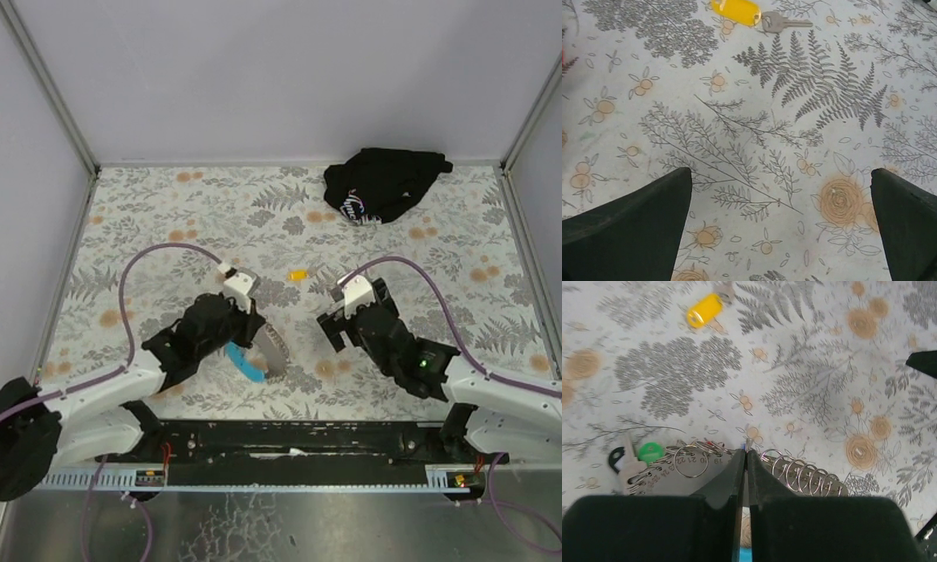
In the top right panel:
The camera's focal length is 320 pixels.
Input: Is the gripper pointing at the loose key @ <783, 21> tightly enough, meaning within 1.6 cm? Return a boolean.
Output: false
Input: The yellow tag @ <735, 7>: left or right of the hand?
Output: Left, I think.
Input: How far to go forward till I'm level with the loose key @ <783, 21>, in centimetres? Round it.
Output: Approx. 21 cm.
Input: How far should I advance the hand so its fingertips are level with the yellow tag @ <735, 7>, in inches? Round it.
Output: Looks like 8 in.
